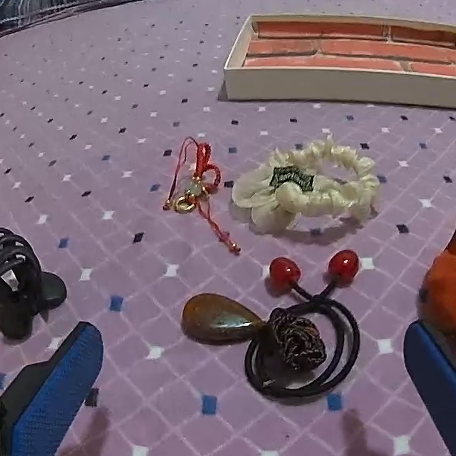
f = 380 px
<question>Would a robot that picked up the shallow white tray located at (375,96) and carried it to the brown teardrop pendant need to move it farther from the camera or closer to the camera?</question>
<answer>closer</answer>
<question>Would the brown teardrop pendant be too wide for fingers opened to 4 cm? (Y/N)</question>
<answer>N</answer>
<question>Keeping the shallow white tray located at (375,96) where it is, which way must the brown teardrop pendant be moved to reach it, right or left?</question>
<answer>right</answer>
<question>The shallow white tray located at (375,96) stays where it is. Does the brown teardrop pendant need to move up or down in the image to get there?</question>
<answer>up</answer>
